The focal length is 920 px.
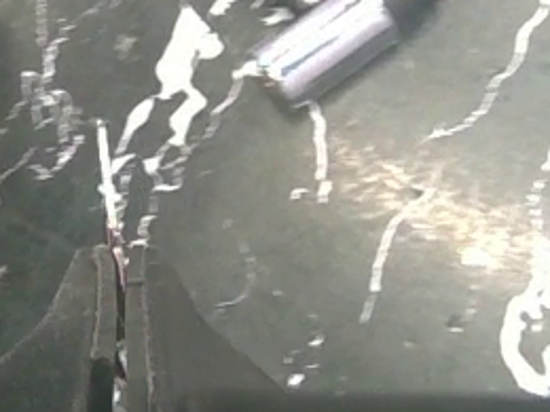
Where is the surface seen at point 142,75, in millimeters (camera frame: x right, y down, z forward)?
(-46, -45, 307)

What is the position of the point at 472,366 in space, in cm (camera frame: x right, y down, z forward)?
(5.7, 4.7, 28.5)

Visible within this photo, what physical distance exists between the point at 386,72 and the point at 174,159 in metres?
0.074

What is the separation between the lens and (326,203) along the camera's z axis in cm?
29.6

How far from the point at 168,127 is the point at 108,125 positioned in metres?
0.021

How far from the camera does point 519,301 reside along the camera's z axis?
287 mm

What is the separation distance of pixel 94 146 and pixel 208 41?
5.3 cm

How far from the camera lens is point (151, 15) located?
31.0cm

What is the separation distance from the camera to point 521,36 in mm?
297

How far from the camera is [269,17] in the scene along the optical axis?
306 millimetres

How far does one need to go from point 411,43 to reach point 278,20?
4.4cm

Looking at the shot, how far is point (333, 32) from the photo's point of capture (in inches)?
11.06

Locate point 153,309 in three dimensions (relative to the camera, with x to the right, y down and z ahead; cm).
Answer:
(-1.5, 1.3, 11.2)

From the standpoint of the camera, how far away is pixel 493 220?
0.290 meters

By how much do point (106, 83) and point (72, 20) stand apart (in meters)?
0.027

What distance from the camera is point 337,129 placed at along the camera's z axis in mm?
298

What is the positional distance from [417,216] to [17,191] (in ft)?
0.432

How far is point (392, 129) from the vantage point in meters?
0.297
